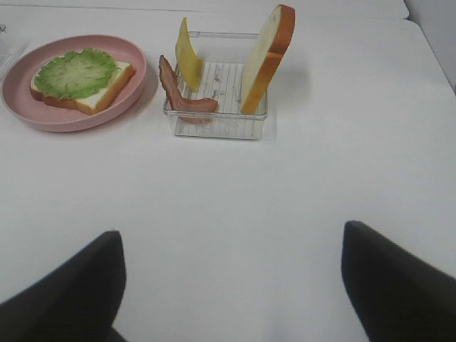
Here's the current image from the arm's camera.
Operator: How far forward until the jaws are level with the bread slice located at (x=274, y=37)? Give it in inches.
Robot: 13.5
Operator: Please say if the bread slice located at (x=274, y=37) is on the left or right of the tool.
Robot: right
